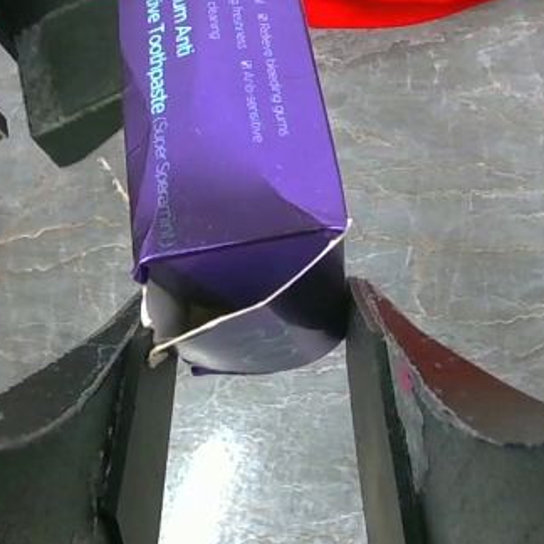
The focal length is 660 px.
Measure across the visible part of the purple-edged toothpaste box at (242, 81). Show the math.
Actual size ≈ 3.7 cm
Edge pixels: (124, 91), (316, 76)
Size in pixels = √((316 − 124)² + (91 − 76)²) = 193 px
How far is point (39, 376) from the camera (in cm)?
9.2
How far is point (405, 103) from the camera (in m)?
0.370
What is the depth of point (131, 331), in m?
0.110
